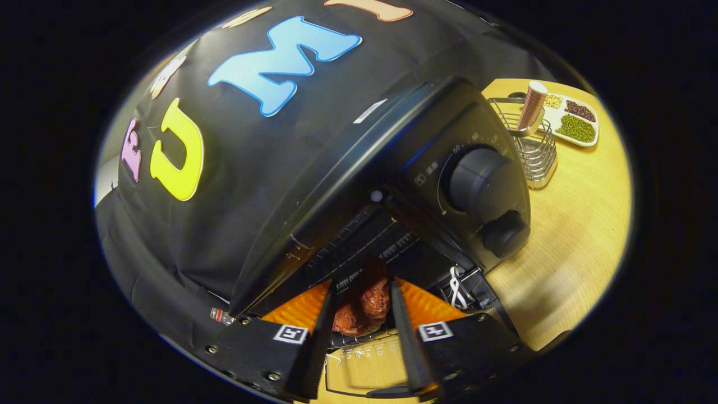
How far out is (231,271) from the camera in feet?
1.842

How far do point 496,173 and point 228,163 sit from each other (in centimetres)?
52.4

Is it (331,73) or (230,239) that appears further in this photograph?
(230,239)

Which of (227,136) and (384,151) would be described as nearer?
(384,151)

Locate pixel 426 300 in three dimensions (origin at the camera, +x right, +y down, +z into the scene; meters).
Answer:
(0.041, 0.068, 0.094)

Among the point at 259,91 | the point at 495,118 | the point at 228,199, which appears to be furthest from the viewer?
the point at 228,199

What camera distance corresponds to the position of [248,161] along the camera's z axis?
1.263ft

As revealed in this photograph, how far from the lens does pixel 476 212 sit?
0.238ft

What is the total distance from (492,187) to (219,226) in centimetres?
70.9

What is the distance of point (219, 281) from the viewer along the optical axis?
54.5cm

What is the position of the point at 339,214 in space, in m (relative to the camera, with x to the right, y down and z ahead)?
(-0.010, 0.004, 0.079)

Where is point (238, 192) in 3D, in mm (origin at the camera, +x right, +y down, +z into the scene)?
(-354, -45, 432)

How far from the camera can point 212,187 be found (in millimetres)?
392

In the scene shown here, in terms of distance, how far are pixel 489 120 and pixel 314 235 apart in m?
0.112

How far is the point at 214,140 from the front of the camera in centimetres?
31.6

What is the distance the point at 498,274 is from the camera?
14.5 centimetres

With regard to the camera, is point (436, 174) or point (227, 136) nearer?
point (436, 174)

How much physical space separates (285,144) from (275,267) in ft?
1.254

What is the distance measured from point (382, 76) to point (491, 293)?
0.474 m

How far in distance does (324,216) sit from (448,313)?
9.2 centimetres

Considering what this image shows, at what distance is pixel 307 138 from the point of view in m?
0.386

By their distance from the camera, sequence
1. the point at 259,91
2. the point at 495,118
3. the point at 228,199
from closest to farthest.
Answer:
the point at 495,118, the point at 259,91, the point at 228,199

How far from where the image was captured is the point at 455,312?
7.5 centimetres
